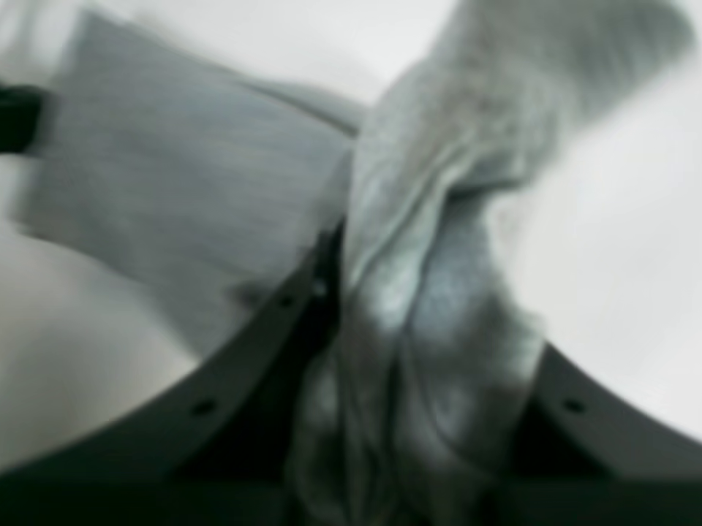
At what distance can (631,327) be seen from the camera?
24.7cm

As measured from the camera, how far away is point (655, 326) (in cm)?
24.5

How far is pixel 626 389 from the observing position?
0.801 feet

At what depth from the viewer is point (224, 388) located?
2.55 inches

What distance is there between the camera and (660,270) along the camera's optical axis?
0.248m

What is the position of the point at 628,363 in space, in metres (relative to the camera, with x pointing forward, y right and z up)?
(0.245, 0.182, -0.066)

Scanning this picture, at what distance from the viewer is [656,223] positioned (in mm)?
252

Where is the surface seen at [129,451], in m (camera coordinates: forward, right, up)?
(0.054, -0.028, -0.024)

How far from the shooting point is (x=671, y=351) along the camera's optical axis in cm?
24.1

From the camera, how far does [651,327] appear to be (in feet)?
0.804

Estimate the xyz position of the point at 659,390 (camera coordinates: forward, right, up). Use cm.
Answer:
(24.0, 20.1, -8.3)

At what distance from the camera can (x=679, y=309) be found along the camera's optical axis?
244 millimetres
